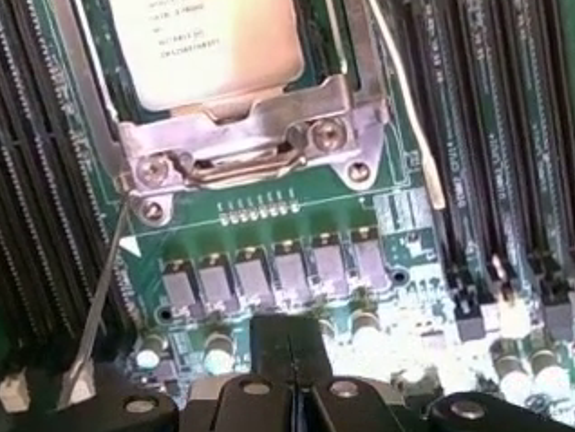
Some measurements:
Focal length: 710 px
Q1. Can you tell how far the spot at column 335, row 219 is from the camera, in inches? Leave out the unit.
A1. 7.6

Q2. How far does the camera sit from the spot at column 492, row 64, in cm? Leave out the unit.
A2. 17.0

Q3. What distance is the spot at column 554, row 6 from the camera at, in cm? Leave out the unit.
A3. 16.4

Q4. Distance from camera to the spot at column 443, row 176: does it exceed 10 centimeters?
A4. Yes

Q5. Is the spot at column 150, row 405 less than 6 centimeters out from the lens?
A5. No

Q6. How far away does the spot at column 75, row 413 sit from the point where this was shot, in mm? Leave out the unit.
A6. 103

